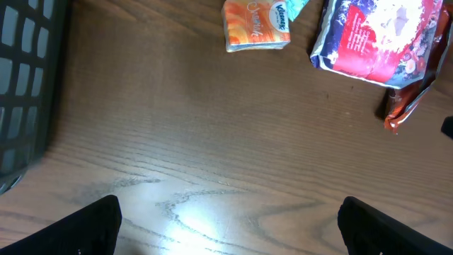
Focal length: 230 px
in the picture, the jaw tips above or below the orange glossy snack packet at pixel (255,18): below
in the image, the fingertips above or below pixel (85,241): above
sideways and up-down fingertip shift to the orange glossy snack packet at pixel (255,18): right by 0.03 m / up by 0.07 m
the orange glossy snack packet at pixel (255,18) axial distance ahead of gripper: 0.21 m
